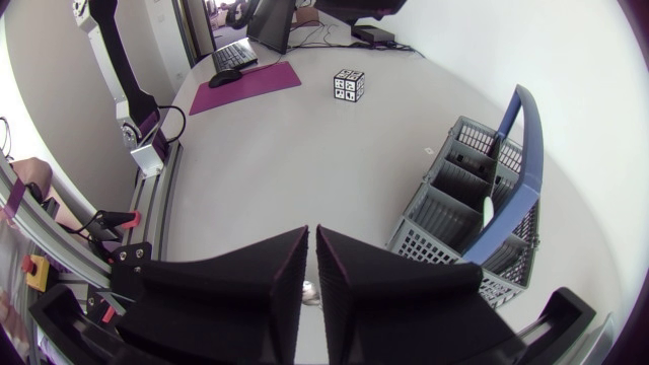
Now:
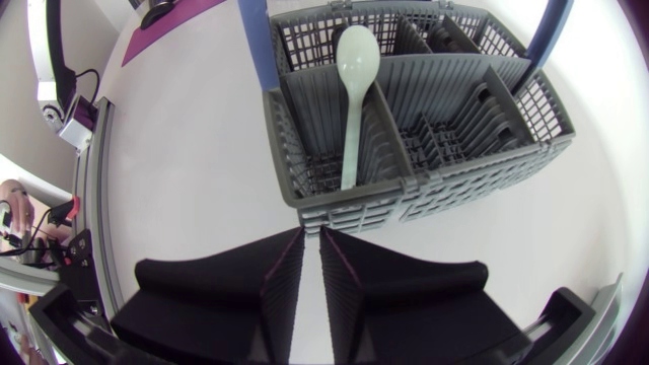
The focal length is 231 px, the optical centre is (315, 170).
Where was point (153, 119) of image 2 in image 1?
[227, 173]
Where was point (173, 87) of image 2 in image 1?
[248, 153]
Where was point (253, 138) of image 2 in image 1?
[319, 210]
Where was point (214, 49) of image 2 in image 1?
[285, 131]
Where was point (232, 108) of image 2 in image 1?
[303, 185]
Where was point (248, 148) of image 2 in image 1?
[316, 216]
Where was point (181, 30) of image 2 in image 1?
[251, 103]
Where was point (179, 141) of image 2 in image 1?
[255, 198]
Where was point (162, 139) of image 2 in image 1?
[237, 192]
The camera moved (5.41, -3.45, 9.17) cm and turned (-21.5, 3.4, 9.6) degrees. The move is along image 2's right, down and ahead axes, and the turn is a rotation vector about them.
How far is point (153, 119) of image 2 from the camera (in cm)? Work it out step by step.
In image 1: (227, 173)
Lens distortion: too large to triangulate
Depth ≈ 28.8 cm
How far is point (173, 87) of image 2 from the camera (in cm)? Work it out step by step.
In image 1: (248, 153)
Lens distortion: too large to triangulate
Depth ≈ 30.7 cm
